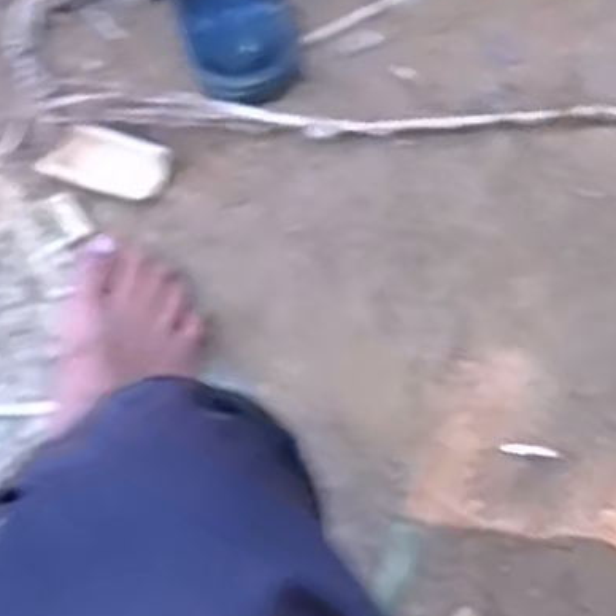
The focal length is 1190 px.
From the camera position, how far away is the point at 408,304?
82.9 cm

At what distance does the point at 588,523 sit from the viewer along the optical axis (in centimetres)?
76.1

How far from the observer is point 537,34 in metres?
0.94

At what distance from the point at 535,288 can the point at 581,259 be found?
0.04 meters

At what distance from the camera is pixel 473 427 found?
2.578ft

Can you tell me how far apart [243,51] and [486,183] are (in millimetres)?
210

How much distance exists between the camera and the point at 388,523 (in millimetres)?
763

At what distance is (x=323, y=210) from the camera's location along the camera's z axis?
0.86m

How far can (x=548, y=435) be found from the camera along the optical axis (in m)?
0.79

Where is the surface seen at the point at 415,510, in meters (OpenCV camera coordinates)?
(0.069, 0.131, 0.766)

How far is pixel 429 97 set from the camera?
3.048 ft

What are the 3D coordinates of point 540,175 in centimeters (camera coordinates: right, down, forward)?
(16.9, -9.7, 87.4)

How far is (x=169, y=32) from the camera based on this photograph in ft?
3.14

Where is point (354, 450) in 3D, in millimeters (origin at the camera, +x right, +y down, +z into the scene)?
(31, 94, 786)
